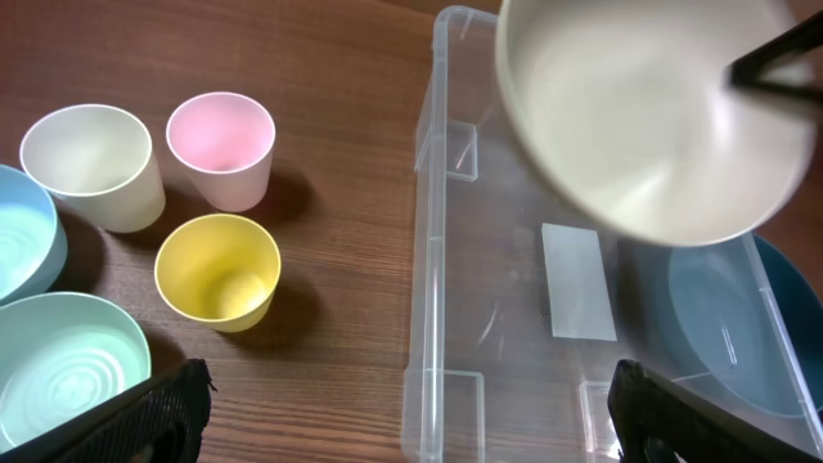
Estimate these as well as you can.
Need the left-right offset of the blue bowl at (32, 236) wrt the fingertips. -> 0.30 m left
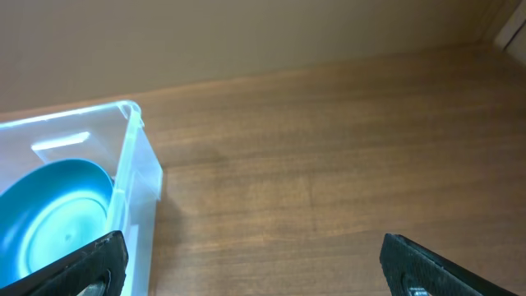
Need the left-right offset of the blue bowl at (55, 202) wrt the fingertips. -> 0.31 m left
